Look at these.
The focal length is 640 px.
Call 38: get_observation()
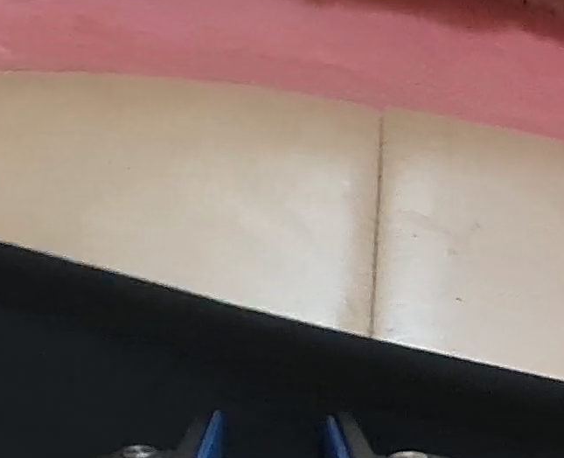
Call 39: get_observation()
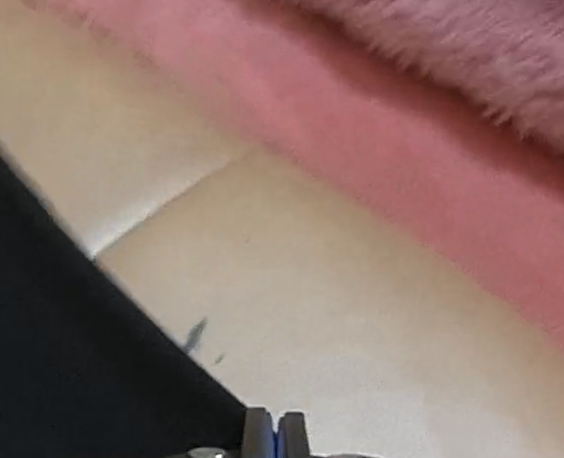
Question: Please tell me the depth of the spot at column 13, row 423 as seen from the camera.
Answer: 175mm

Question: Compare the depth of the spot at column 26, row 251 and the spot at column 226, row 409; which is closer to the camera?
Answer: the spot at column 226, row 409

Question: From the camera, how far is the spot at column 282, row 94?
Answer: 307mm

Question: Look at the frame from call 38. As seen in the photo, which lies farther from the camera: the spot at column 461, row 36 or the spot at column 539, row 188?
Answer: the spot at column 461, row 36

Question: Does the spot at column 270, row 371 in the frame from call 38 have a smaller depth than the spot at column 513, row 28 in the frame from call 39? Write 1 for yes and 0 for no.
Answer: 1

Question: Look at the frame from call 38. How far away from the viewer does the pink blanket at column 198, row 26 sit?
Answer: 297mm

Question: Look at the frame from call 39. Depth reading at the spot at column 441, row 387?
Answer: 213mm

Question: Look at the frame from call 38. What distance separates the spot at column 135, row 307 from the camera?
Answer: 185mm

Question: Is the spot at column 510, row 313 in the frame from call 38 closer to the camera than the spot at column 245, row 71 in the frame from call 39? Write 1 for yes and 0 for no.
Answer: 1

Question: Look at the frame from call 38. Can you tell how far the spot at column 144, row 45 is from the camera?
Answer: 294mm

